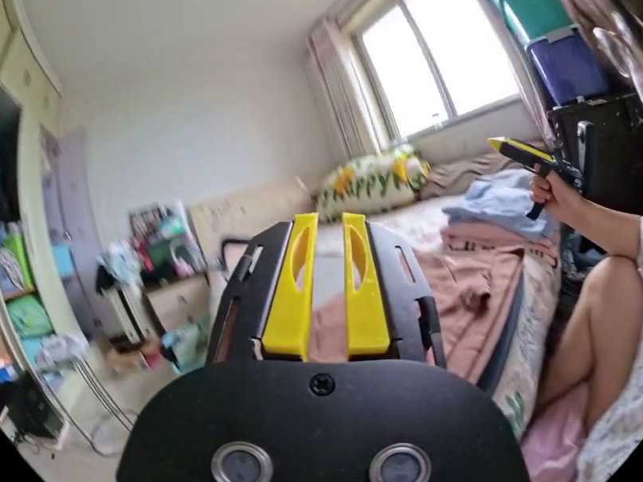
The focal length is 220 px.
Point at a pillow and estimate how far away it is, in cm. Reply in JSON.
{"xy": [387, 182], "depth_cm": 199.1}
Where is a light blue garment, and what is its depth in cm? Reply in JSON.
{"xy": [501, 200], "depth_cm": 71.5}
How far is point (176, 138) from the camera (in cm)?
245.0
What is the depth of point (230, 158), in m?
2.761
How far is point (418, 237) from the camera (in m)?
1.061
